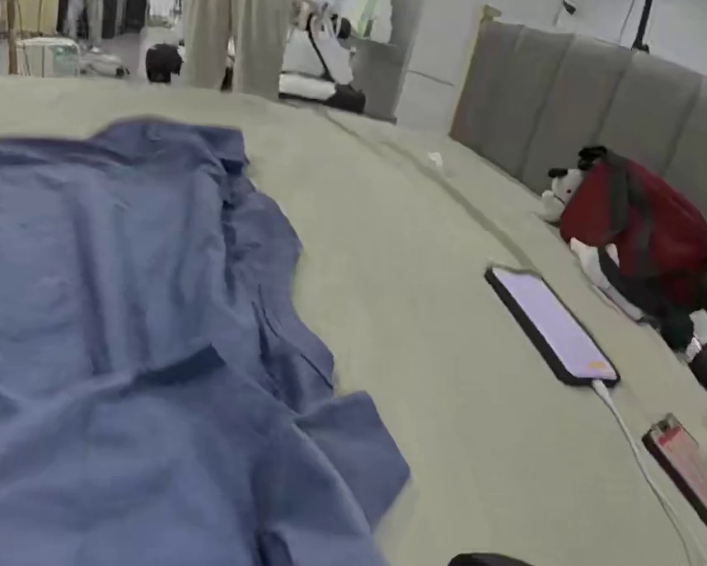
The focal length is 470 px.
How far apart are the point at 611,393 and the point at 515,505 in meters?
0.191

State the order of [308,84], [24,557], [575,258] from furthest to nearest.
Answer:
[308,84] > [575,258] > [24,557]

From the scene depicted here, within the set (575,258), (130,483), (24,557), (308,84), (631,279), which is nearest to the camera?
(24,557)

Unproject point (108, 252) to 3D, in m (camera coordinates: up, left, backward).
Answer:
(0.022, 0.156, -0.273)

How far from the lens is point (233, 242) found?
0.342 metres

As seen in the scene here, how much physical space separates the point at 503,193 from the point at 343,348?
24.43 inches

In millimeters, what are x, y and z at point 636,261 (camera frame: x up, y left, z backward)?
(36, -373, -558)

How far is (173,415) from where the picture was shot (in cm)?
18.0

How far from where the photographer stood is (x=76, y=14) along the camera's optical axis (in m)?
5.570

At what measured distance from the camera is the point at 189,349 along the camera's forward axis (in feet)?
0.653

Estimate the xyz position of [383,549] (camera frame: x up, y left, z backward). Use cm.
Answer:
(-10.8, -1.8, -17.4)

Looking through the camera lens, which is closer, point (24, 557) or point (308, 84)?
point (24, 557)

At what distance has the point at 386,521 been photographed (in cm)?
18.8

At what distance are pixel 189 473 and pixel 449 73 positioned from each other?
3.301m

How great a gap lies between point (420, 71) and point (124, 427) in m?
3.230

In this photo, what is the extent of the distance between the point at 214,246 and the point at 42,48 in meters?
2.308

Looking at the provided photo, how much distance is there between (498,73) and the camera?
1.037m

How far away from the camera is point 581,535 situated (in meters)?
0.219

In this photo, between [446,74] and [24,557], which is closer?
[24,557]

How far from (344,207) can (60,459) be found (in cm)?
39.5

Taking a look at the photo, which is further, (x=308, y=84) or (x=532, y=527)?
(x=308, y=84)

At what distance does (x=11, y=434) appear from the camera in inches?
5.63

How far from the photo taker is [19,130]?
0.469 m
